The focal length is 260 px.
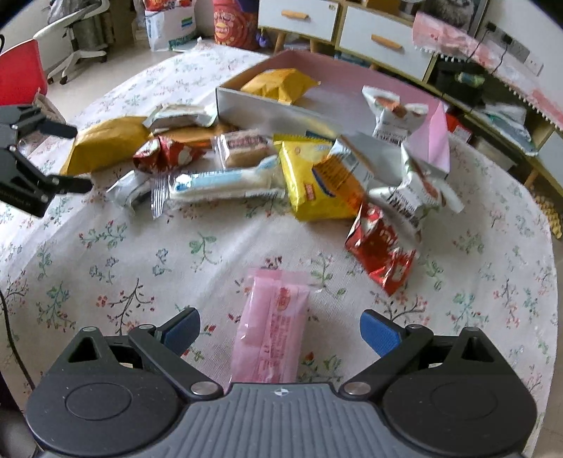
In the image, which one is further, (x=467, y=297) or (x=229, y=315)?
(x=467, y=297)

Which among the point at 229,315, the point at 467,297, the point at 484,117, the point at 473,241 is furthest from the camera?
the point at 484,117

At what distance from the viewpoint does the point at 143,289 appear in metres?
0.17

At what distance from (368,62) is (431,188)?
1.01 m

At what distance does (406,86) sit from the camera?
0.30 metres

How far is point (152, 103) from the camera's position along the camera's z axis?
0.984ft

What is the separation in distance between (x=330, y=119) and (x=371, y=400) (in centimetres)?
22.6

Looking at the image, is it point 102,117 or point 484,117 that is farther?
point 484,117

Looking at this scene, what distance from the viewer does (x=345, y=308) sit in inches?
7.05

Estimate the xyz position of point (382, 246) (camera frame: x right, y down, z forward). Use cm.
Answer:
(7.2, -0.2, 18.1)

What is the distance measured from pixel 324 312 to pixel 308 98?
28.5 centimetres

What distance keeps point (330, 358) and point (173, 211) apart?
0.17 meters

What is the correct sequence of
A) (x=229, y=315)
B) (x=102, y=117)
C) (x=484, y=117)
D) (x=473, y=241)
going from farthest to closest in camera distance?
(x=484, y=117) → (x=102, y=117) → (x=473, y=241) → (x=229, y=315)

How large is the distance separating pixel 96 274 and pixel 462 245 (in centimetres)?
33.8

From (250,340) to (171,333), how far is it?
0.145 ft

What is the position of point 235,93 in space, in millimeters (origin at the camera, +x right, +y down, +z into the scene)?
(-49, -160, 231)

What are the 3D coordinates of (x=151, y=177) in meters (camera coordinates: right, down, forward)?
(-0.120, -0.066, 0.212)

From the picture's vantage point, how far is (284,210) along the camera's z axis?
21.3 centimetres

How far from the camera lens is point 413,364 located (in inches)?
2.67

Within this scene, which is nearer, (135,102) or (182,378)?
(182,378)

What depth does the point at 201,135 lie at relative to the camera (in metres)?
0.25

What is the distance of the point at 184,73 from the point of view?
0.35 m

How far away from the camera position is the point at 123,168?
0.763 feet
